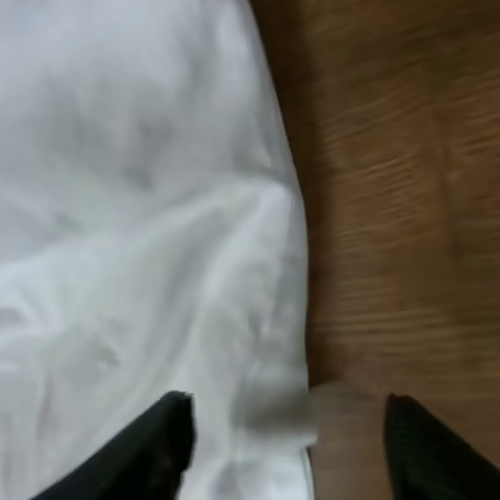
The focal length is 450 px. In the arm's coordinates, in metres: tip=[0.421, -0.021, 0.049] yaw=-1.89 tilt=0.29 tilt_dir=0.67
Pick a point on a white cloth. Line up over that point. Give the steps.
White cloth: pixel (78, 228)
Where the gripper would land: (332, 308)
Error right in the image ≈ -0.097 m
Error up in the image ≈ 0.020 m
Image right, in the arm's axes = (cos(yaw), sin(yaw)) = (cos(-1.89), sin(-1.89)) = (-0.314, -0.949)
Image up, in the arm's axes = (-sin(yaw), cos(yaw)) = (0.949, -0.314)
Move = error right × image right + error up × image up = -0.097 × (-0.314, -0.949) + 0.020 × (0.949, -0.314) = (0.049, 0.086) m
New position = tip + move = (0.421, -0.021) + (0.049, 0.086) = (0.470, 0.065) m
Length of the move = √(0.049² + 0.086²) = 0.099 m
Lined up to begin with (within 0.02 m)? 0.099 ≥ 0.02, so no
